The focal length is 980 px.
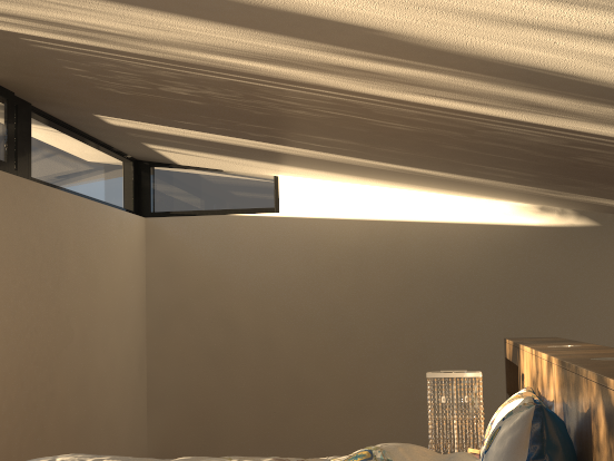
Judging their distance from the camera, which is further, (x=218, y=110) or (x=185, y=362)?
(x=185, y=362)

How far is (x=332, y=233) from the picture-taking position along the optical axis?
25.9 ft

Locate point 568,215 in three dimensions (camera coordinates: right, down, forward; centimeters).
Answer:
(204, -12, 762)

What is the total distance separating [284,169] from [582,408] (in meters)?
5.35

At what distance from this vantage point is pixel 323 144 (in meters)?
6.14

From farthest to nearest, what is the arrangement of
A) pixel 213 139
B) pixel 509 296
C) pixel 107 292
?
pixel 509 296 → pixel 107 292 → pixel 213 139

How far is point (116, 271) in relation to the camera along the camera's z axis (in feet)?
24.2

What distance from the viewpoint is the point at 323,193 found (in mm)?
7919

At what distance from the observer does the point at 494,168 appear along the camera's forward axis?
618 cm

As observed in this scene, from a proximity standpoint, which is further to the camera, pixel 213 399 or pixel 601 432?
pixel 213 399

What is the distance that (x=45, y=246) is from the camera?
609 cm

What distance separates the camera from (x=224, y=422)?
7.87 m

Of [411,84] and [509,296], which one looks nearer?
[411,84]

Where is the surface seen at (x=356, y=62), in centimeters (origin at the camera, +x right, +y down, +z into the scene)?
(20, -68, 400)

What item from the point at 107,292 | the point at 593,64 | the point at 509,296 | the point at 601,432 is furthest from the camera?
the point at 509,296

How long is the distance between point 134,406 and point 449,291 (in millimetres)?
2627

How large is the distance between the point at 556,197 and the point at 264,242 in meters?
2.34

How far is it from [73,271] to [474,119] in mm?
3049

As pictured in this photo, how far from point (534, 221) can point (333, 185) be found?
5.29 ft

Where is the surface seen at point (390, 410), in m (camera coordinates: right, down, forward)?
(0.66, 1.41, 7.69)

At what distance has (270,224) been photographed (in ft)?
26.1

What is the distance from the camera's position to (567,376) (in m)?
2.68

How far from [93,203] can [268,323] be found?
1782mm
